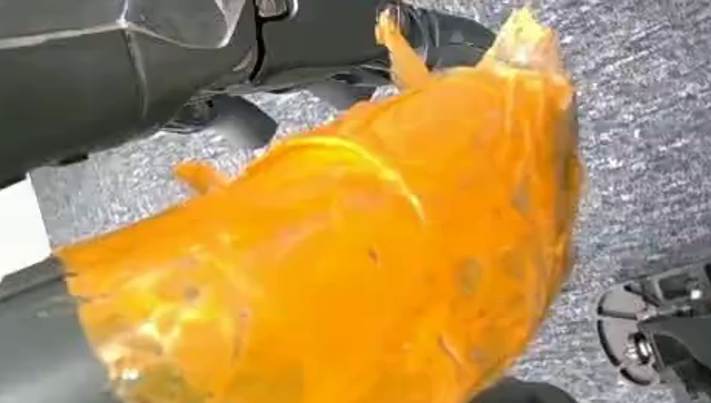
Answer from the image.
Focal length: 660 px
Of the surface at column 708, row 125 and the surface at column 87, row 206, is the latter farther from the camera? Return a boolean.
true
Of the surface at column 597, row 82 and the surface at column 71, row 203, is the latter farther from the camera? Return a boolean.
true
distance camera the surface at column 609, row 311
It's 58.0 centimeters away.
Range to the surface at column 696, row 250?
I'd estimate 53.9 centimeters.
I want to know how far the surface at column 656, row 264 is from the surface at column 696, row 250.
3.4 centimeters or so.
